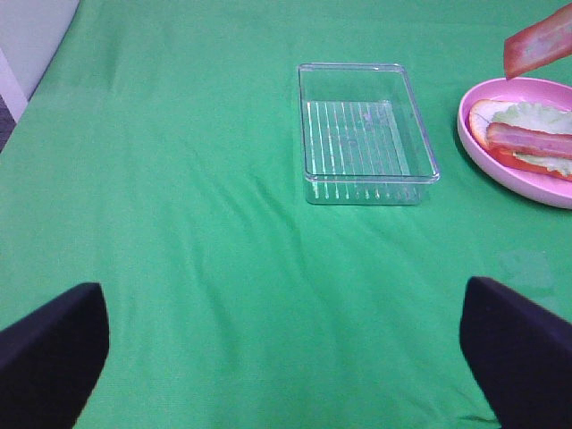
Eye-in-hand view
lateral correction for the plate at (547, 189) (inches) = 10.8 to the right
